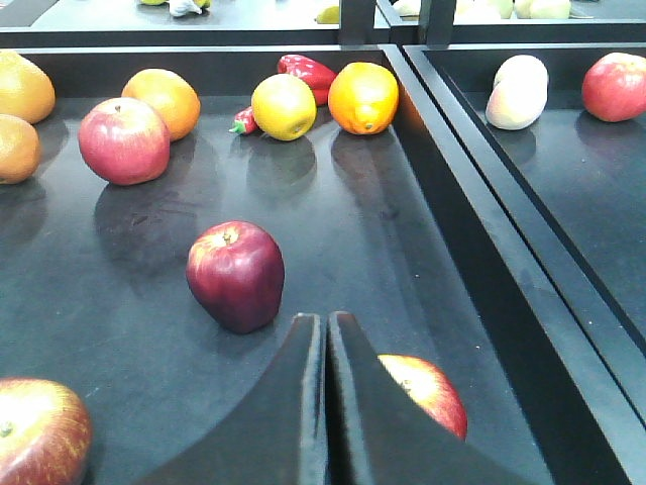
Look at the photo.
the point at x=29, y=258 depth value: 0.476 m.
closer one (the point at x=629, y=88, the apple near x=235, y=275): The apple near x=235, y=275.
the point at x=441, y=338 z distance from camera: 0.404 m.
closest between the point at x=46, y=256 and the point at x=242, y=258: The point at x=242, y=258.
